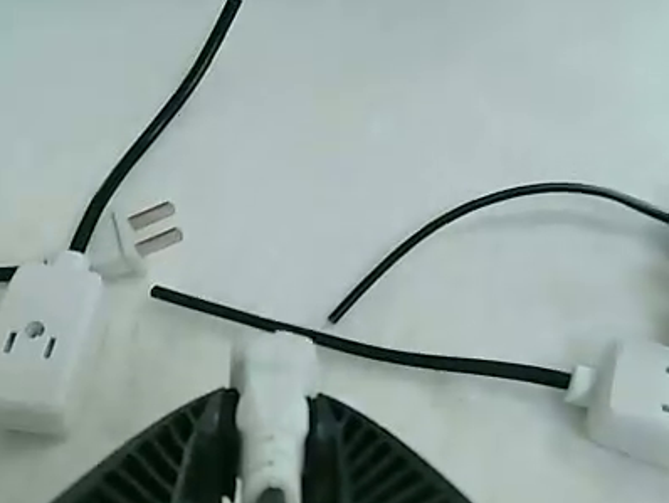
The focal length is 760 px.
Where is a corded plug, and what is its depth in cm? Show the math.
Location: (126, 239)
Edge pixels: (89, 246), (182, 234)
Apparent span = sqrt((182 - 89)^2 + (246 - 234)^2) = 94 px
Actual span: about 3.2 cm
Distance from the camera = focal length * actual span / apparent span = 760 * 3.2 / 94 = 25.9 cm
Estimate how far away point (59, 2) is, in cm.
33.1
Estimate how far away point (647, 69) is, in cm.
29.7
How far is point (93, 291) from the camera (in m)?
0.237
